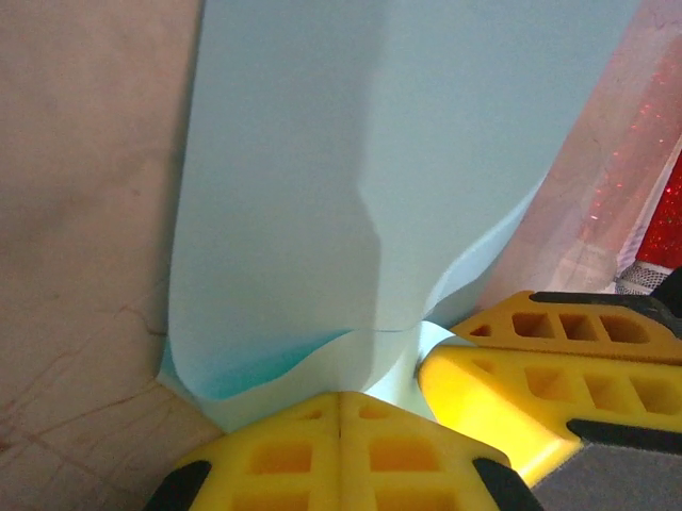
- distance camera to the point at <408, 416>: 3 inches
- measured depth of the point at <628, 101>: 7 inches
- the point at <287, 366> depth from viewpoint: 3 inches
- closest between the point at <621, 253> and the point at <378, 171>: the point at <378, 171>
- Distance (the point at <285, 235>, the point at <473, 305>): 4 inches
